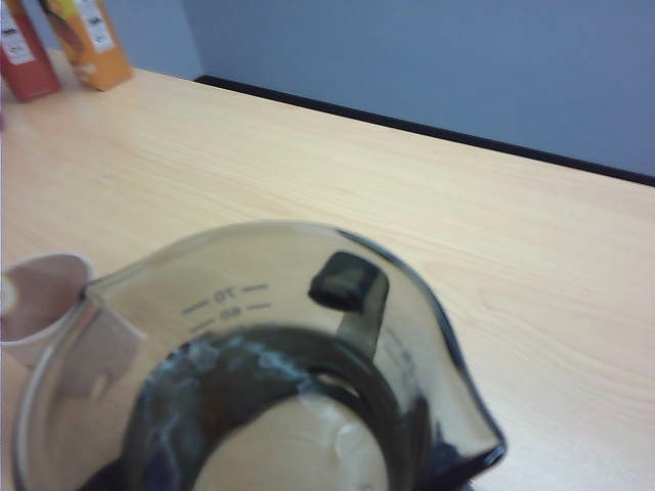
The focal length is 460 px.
[request] What distance is there between pixel (391, 175) and pixel (103, 184)? Measure in cm. Roughly is fine.
[reply] 33
[request] Find how much deeper pixel (5, 165) is than pixel (453, 321) in this image. Measure in cm. Roughly is fine.
[reply] 24
[request] Distance from pixel (530, 232) to pixel (454, 240)? Measure in cm. Roughly is fine.
[reply] 7
[request] Is pixel (103, 184) less than 30 centimetres out from the lens?
[reply] No
[request] Where along the depth axis is pixel (569, 147), counting from the camera? Measure in cm. Roughly is fine.
[reply] 170
[request] More than 70 centimetres between the camera and pixel (391, 175)?
[reply] No
[request] Report the depth value at pixel (454, 240). Measure in cm. Roughly is fine.
[reply] 42
